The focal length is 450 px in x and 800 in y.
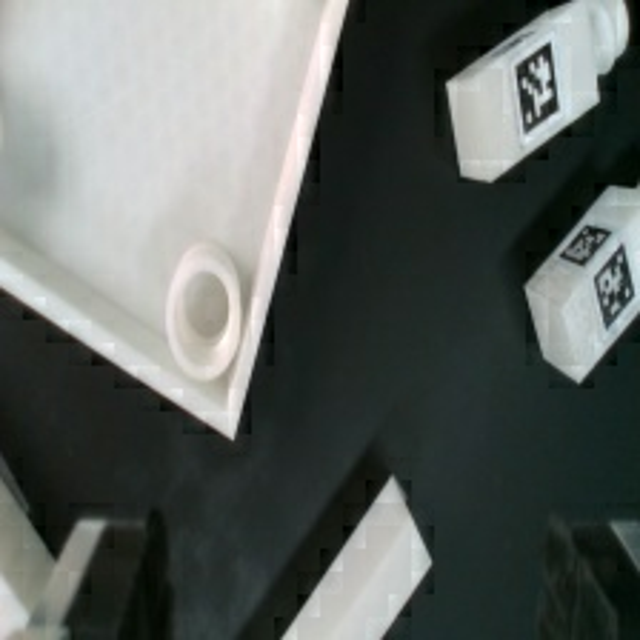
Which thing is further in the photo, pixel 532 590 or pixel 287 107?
pixel 532 590

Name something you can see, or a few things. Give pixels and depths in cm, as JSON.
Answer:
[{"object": "tray panel", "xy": [115, 172], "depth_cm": 21.2}]

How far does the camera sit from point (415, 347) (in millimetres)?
257

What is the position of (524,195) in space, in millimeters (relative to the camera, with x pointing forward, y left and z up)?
(259, -114, 38)

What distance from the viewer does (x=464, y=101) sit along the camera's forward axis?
0.229m

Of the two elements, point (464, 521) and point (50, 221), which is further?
point (464, 521)

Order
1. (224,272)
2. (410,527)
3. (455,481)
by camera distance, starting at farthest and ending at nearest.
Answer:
(455,481)
(410,527)
(224,272)

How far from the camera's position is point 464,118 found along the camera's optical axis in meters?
0.233

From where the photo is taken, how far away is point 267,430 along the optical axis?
245 mm

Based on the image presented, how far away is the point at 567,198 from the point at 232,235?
192 millimetres

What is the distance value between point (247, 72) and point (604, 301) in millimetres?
199

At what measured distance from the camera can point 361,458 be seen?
0.848 feet

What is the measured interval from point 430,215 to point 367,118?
0.154ft

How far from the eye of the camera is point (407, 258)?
0.250m

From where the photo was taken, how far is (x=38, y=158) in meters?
0.205

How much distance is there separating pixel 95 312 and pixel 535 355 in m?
0.241

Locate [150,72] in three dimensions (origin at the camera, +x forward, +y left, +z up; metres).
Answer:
(0.210, 0.081, 0.063)

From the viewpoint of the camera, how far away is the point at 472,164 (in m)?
0.235
